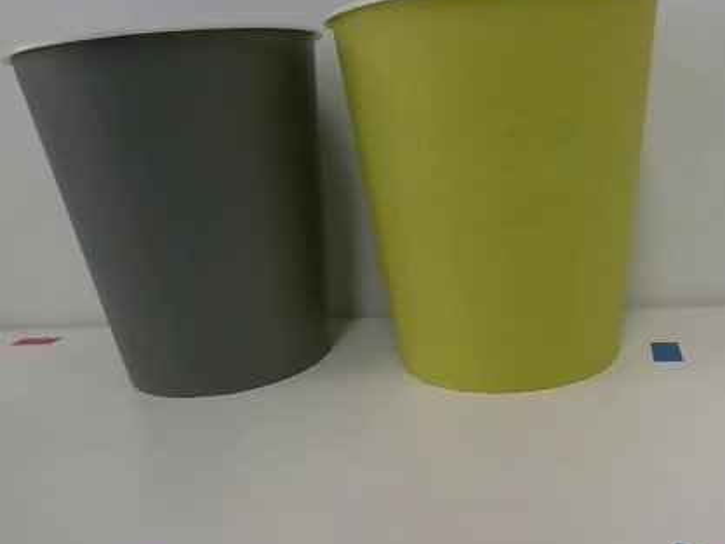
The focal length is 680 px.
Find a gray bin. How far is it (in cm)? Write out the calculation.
Location: (192, 197)
Edge pixels: (162, 32), (177, 395)
Apparent size = sqrt((177 - 162)^2 + (395 - 32)^2) = 363 px
Actual size: about 23.1 cm
Distance = focal length * actual size / apparent size = 680 * 23.1 / 363 = 43.3 cm
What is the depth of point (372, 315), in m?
0.621
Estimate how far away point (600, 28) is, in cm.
35.1
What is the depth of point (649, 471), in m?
0.333
